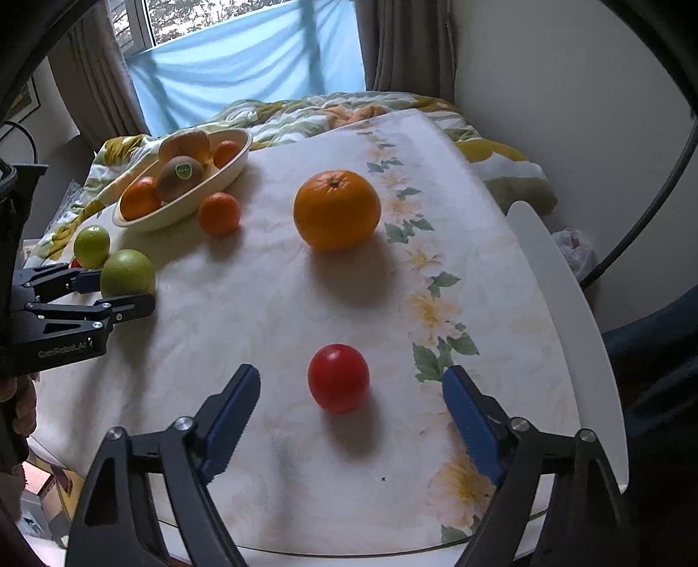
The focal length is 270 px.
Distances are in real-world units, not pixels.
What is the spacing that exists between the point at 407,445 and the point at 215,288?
0.16 meters

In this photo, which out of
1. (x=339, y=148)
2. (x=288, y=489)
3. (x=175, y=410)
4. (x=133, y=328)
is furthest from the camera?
(x=339, y=148)

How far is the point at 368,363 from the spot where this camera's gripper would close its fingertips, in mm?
15

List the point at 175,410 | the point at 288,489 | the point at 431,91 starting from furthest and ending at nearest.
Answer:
the point at 431,91
the point at 175,410
the point at 288,489

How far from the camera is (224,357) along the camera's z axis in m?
0.15

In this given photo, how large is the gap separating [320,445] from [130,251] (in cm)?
19.9

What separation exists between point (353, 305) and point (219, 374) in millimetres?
92

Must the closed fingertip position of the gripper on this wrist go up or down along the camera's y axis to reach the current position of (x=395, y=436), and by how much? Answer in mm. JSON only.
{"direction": "down", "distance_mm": 31}

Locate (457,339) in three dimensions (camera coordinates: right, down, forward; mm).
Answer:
(61, 23, 141)

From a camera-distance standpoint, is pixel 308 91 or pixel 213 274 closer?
pixel 213 274

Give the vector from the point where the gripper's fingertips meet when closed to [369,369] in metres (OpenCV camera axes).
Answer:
(0.010, 0.001, 0.009)

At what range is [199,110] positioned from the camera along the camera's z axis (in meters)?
1.09

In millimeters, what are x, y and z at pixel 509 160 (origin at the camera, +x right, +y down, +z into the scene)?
(304, -262, 395)

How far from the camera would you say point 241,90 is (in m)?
1.06

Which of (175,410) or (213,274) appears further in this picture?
(213,274)

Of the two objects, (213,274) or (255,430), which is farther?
(213,274)

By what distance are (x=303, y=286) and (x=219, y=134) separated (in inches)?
11.79

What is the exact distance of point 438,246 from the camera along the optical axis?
0.591ft

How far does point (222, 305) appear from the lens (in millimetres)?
170

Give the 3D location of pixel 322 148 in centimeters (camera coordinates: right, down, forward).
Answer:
(-3.2, -17.6, 28.1)

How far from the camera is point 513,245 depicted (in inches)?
6.30

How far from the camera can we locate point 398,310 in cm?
15.7

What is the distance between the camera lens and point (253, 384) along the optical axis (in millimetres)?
100

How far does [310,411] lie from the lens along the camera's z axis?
12.9cm

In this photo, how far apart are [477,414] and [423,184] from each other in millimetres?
206

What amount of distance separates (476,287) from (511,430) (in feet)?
0.35

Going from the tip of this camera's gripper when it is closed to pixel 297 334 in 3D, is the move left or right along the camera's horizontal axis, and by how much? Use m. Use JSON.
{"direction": "left", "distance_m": 0.032}
